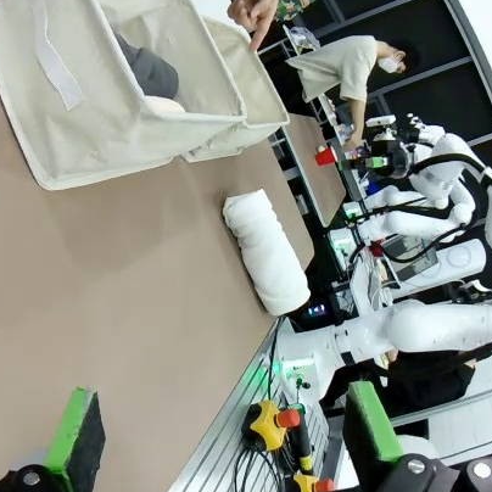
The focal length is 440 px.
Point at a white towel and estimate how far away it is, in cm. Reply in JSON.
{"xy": [267, 251], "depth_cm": 71.1}
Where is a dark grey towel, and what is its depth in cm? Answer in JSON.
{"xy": [147, 67], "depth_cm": 50.3}
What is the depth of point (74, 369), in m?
0.356
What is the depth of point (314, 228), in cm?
198.3
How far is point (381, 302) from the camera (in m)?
2.583
